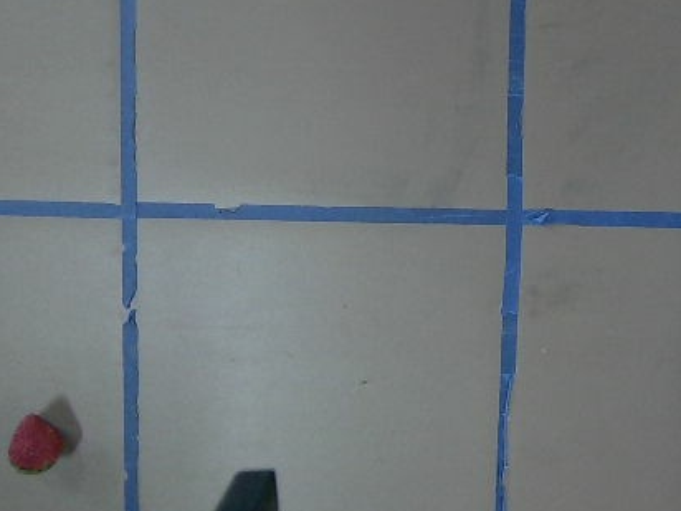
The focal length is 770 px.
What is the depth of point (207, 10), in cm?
46.9
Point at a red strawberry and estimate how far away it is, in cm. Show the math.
Position in the image: (37, 445)
Opposite edges: (15, 432), (54, 462)
Apparent span = sqrt((54 - 15)**2 + (462 - 432)**2) = 49 px
Real span ~ 3.0 cm
Distance from the camera = focal length * real span / apparent span = 770 * 3.0 / 49 = 47.1 cm
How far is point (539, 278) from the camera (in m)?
0.481
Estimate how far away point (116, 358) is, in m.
0.489
